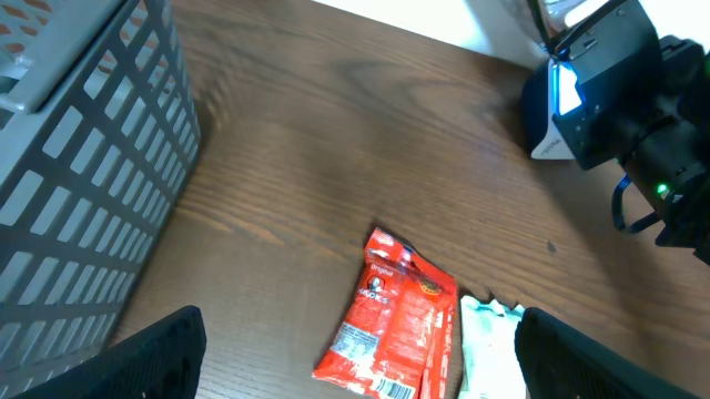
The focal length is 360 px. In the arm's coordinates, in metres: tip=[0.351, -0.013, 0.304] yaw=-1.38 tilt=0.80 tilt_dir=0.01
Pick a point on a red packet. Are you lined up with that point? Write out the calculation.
Red packet: at (388, 355)
Spot straight below the gripper: (303, 323)
Offset right in the picture ≈ 0.084 m
Offset up in the picture ≈ -0.029 m
Picture right, in the arm's axes = (cos(yaw), sin(yaw)) = (cos(-1.38), sin(-1.38)) = (0.190, -0.982)
Picture up, in the arm's axes = (-sin(yaw), cos(yaw)) = (0.982, 0.190)
Move = offset right × picture right + offset up × picture up = 0.084 × (0.190, -0.982) + (-0.029) × (0.982, 0.190) = (-0.013, -0.088) m
Goal = tip + move = (0.351, -0.013) + (-0.013, -0.088) = (0.338, -0.101) m
Length of the move = √((-0.013)² + (-0.088)²) = 0.089 m
Lined up (within 0.02 m)? 0.089 ≥ 0.02, so no
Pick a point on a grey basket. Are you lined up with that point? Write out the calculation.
Grey basket: at (100, 133)
Spot straight below the gripper: (303, 323)
Offset right in the picture ≈ -0.128 m
Offset up in the picture ≈ 0.100 m
Picture right, in the arm's axes = (cos(yaw), sin(yaw)) = (cos(-1.38), sin(-1.38)) = (0.190, -0.982)
Picture up, in the arm's axes = (-sin(yaw), cos(yaw)) = (0.982, 0.190)
Move = offset right × picture right + offset up × picture up = -0.128 × (0.190, -0.982) + 0.100 × (0.982, 0.190) = (0.074, 0.145) m
Goal = tip + move = (0.351, -0.013) + (0.074, 0.145) = (0.425, 0.132) m
Length of the move = √(0.074² + 0.145²) = 0.163 m
Lined up (within 0.02 m)? 0.163 ≥ 0.02, so no
